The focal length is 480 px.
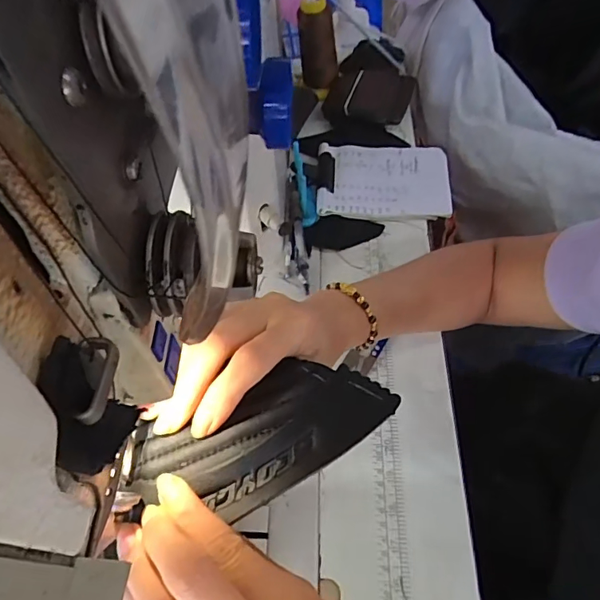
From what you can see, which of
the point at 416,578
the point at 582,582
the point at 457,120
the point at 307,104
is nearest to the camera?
the point at 582,582

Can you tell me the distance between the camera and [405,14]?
0.69 metres

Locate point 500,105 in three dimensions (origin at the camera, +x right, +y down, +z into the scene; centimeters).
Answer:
(22.3, -21.6, 53.4)

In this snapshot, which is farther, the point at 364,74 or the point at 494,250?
the point at 364,74

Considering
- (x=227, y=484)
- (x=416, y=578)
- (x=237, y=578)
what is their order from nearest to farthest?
(x=237, y=578), (x=227, y=484), (x=416, y=578)

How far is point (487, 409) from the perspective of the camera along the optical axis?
1.540ft

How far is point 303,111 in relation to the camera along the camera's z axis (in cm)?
63.4

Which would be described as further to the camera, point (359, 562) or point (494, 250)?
point (494, 250)

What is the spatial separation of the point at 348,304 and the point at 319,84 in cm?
41.8

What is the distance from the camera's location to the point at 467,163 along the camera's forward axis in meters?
0.56

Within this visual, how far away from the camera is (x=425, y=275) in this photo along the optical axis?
403mm

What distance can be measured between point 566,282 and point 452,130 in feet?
0.98

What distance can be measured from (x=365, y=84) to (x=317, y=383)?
0.49 meters

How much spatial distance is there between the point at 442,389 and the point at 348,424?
22.2cm

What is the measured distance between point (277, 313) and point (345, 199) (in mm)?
300

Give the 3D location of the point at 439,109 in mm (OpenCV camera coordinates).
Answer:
(171, -233, 590)

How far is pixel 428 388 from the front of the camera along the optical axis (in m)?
0.42

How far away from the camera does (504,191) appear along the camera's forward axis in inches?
21.86

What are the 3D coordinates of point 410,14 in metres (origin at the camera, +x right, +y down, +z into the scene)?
(0.158, -0.408, 0.687)

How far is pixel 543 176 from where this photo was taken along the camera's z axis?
499mm

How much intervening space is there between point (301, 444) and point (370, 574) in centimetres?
19.9

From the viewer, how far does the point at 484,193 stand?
1.911ft

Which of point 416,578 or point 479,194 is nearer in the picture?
point 416,578
